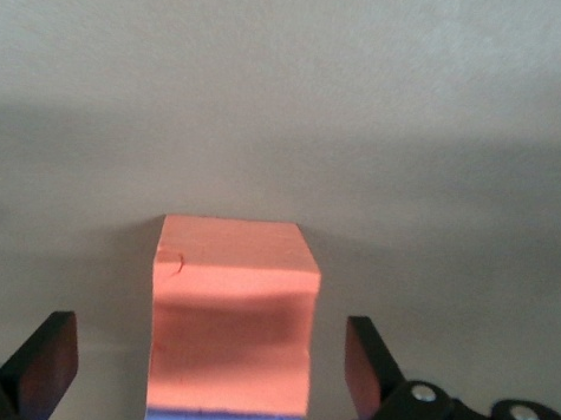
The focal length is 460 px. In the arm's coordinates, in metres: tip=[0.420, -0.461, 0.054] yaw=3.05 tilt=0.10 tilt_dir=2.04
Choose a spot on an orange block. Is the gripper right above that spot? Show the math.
Orange block: at (232, 308)
Going straight down, the gripper lands at: (212, 335)
Gap right in the picture ≈ 0.008 m
Gap up in the picture ≈ 0.011 m
Picture right, in the arm's axes = (cos(yaw), sin(yaw)) = (cos(3.05), sin(3.05)) = (-0.996, 0.091)
Picture up, in the arm's axes = (-sin(yaw), cos(yaw)) = (-0.091, -0.996)
Move = gap right × picture right + gap up × picture up = 0.008 × (-0.996, 0.091) + 0.011 × (-0.091, -0.996) = (-0.009, -0.010) m
New position = tip + move = (0.420, -0.461) + (-0.009, -0.010) = (0.411, -0.471) m
Distance to move = √((-0.009)² + (-0.010)²) = 0.013 m
Lined up (within 0.02 m)? 0.013 < 0.02, so yes
